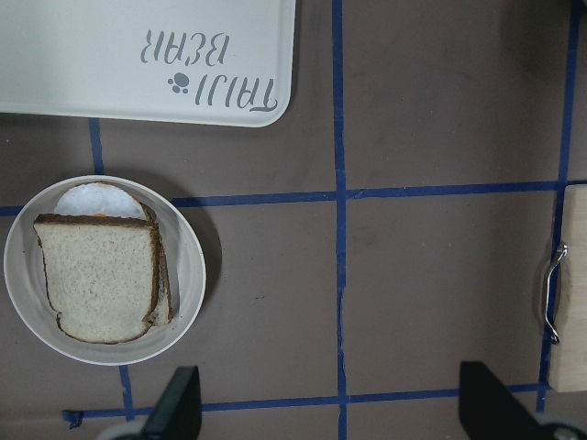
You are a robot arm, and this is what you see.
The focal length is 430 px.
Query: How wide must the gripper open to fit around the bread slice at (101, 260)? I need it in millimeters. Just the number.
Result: 107
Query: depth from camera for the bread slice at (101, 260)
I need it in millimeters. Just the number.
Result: 411
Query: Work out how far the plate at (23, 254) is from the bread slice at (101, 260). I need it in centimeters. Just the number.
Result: 9.6
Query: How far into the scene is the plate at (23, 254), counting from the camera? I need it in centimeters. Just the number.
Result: 43.6
